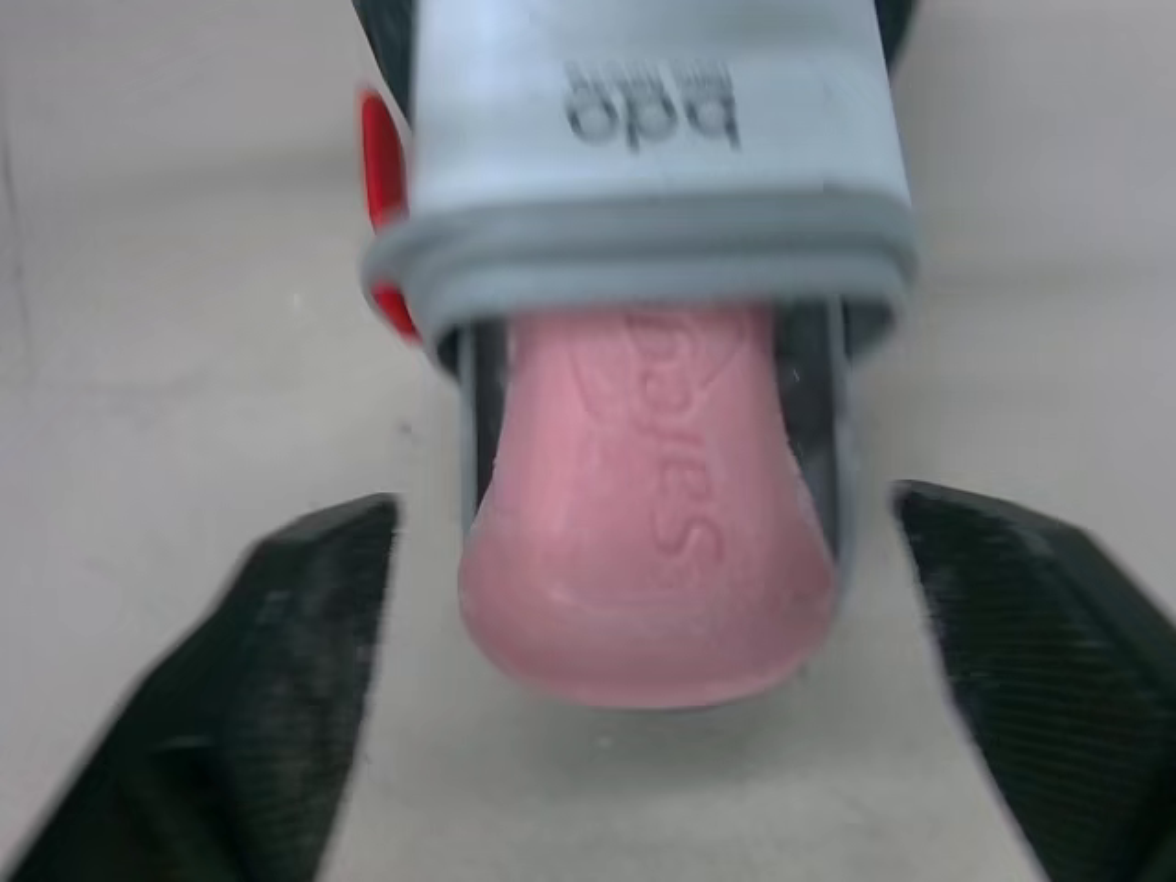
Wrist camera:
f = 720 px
How wide is the pink soap bar near (647, 526) from the gripper's point of view? A rough figure will do. approximately 4cm
What's the distance to the soap case near (644, 131) from the camera position? A rough figure will do. approximately 9cm
